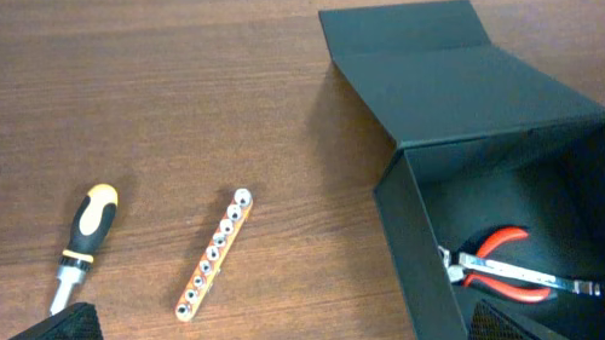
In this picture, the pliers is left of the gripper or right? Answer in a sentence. Measured against the claw, the pliers lies right.
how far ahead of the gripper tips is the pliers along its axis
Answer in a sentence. Depth-wise, along the approach, the pliers lies in front of the fingers by 0.206 meters.
